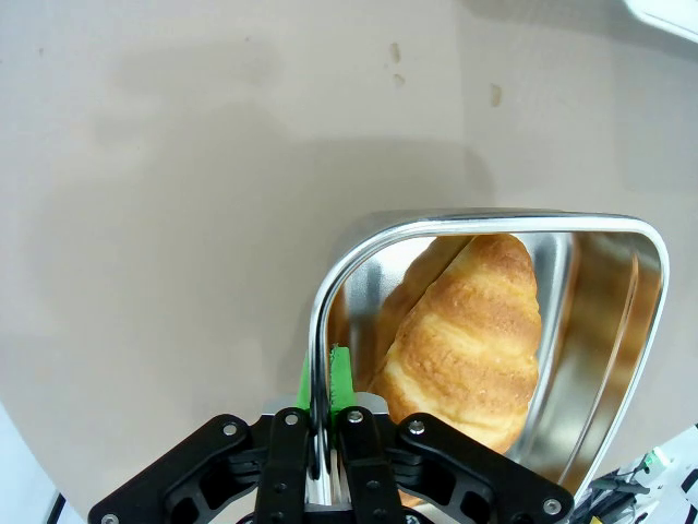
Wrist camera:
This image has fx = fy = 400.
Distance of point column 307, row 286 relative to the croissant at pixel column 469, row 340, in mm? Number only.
93
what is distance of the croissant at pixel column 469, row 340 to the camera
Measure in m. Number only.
0.162
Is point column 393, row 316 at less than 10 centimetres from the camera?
No.
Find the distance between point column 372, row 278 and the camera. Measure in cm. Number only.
19.2
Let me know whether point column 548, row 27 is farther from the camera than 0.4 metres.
No.
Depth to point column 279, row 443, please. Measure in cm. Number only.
9.6
